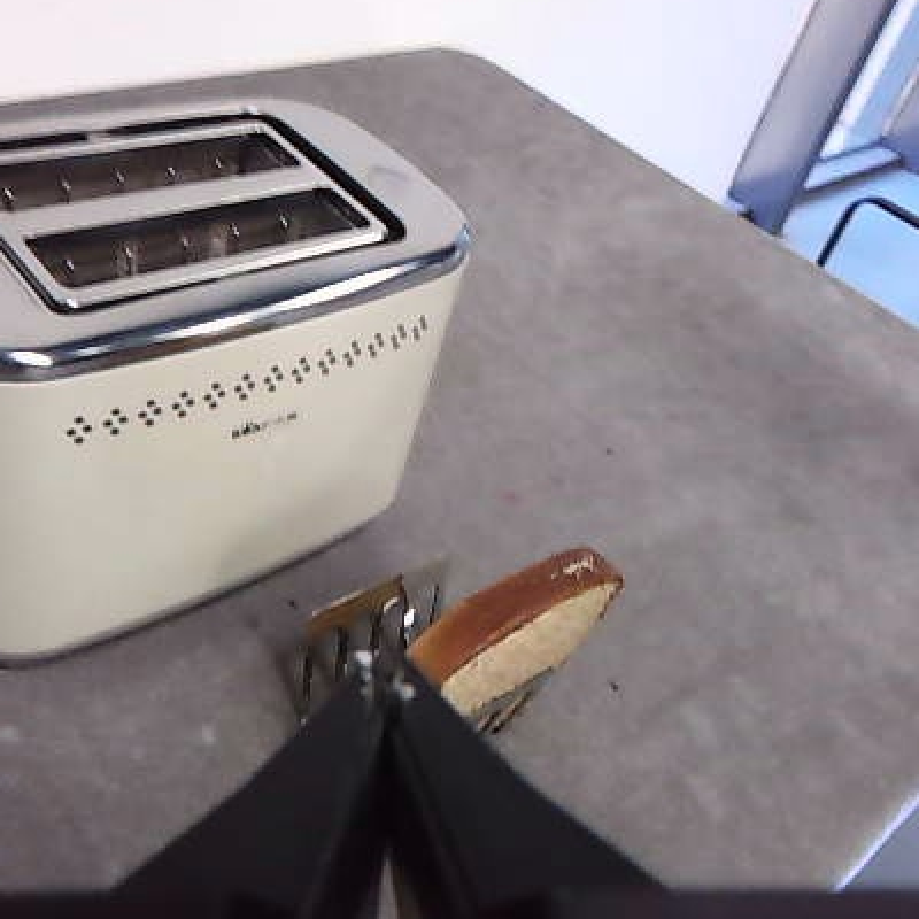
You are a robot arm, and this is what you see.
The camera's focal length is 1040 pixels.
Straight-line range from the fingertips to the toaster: two hundred forty-nine millimetres.
